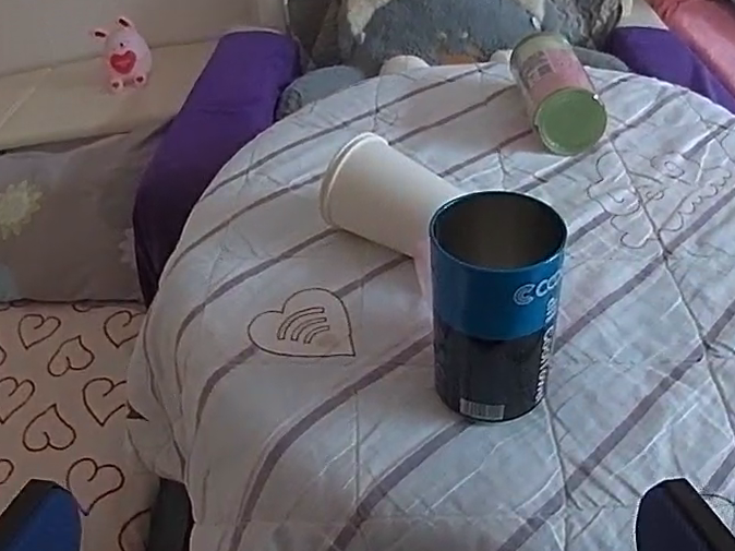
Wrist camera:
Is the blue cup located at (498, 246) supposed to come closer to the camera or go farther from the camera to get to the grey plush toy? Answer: Farther.
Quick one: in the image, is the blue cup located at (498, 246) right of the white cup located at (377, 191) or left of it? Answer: Right.
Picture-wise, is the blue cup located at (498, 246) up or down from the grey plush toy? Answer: Down.
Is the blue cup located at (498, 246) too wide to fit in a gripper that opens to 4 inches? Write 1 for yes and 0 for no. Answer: 0
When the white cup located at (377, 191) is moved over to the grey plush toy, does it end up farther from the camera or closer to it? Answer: Farther.
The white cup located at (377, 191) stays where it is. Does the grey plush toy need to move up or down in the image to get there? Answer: Down.
